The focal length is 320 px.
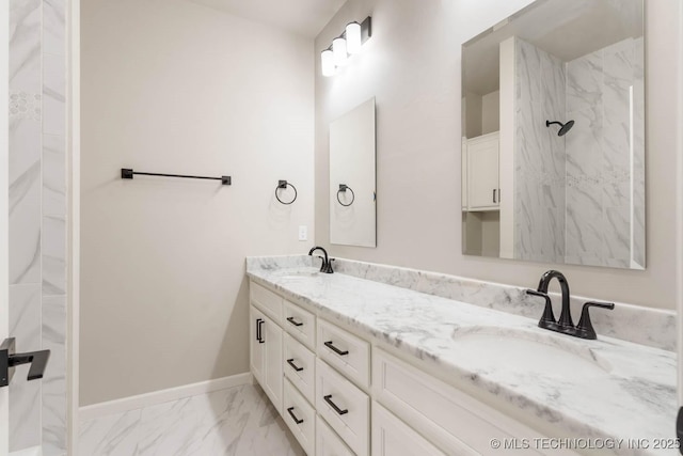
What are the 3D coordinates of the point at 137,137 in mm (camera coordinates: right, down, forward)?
(-1305, -579, 2070)

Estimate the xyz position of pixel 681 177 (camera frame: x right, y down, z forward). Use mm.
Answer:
(434, -64, 414)

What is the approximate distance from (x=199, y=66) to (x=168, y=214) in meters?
1.04

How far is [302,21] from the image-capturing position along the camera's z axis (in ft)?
7.96

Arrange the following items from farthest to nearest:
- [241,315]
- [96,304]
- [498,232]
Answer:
[241,315], [96,304], [498,232]

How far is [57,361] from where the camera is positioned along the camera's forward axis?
1.07 meters

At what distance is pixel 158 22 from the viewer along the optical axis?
7.00 ft

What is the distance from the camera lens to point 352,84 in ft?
7.12

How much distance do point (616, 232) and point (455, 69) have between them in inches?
36.2

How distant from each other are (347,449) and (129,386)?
5.46 feet

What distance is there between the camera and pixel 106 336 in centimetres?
201

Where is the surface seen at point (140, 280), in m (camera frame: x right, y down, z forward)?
(-1.30, 0.34, 2.09)

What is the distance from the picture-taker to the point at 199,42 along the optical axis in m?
2.25

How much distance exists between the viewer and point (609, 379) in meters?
0.68

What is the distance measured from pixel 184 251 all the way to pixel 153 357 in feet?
2.33

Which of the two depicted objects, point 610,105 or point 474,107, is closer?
point 610,105

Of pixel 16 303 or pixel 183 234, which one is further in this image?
pixel 183 234

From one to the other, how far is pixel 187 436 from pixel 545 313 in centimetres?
191

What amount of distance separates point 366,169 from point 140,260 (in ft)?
5.12

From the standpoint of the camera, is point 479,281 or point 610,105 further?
point 479,281

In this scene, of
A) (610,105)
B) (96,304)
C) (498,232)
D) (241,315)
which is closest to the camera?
(610,105)

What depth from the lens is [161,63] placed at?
2.14 meters

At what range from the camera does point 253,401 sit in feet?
7.07
